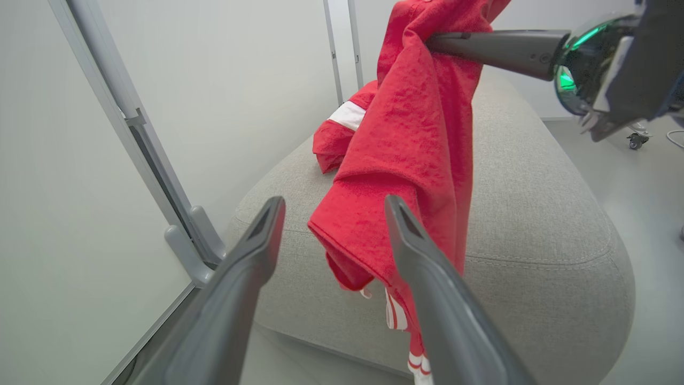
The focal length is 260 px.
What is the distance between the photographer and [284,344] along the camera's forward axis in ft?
1.870

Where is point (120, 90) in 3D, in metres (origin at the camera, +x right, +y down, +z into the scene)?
(-0.441, -0.189, 0.502)

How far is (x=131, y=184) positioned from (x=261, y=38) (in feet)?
2.049

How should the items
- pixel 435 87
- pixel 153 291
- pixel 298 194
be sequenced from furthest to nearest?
1. pixel 153 291
2. pixel 298 194
3. pixel 435 87

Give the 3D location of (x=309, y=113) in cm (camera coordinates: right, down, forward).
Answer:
(-15.1, -33.3, 121.2)

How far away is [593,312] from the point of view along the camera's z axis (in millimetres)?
240

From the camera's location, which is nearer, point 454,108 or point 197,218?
point 454,108

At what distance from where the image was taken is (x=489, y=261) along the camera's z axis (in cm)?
27.1

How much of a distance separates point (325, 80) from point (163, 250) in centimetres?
107.6

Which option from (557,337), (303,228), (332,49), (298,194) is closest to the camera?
(557,337)

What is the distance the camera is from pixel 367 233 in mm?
142

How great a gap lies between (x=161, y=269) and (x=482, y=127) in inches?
29.49

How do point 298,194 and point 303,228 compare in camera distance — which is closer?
point 303,228

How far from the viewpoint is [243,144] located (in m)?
0.829

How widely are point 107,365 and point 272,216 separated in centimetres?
67.4

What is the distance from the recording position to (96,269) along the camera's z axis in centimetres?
46.8

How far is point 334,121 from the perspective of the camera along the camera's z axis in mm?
383

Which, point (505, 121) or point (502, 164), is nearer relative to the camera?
point (502, 164)

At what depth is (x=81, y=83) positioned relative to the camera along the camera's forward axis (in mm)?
437

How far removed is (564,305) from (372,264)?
9.57 inches

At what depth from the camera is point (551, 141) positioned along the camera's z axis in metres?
0.438

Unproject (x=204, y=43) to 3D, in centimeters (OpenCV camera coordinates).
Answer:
(-35.9, -37.2, 67.1)

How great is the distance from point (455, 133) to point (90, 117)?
60.8 centimetres
